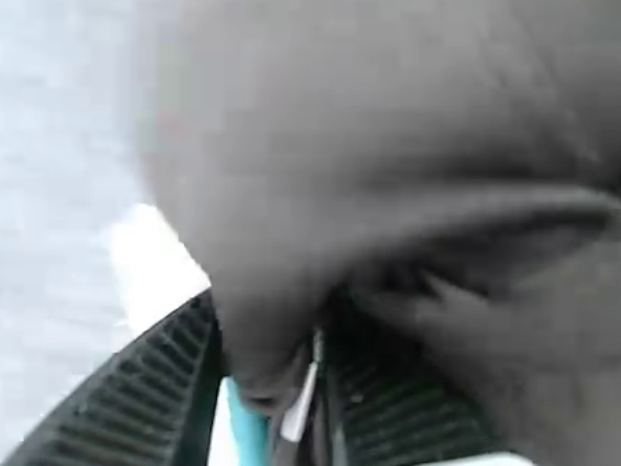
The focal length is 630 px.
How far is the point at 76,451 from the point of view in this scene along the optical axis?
0.08m

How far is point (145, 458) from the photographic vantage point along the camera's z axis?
83 mm

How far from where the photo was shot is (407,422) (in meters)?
0.09

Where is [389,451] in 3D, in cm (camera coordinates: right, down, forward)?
(1.0, 2.7, 8.2)

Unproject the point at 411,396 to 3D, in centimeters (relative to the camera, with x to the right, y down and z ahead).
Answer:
(1.4, 2.3, 9.2)

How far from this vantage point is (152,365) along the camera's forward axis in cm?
9.9

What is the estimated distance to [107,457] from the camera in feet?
0.27

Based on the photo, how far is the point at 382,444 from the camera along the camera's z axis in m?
0.08

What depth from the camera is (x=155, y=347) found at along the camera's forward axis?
4.07 inches

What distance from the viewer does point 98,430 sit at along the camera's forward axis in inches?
3.39

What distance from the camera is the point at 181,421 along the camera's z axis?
90mm
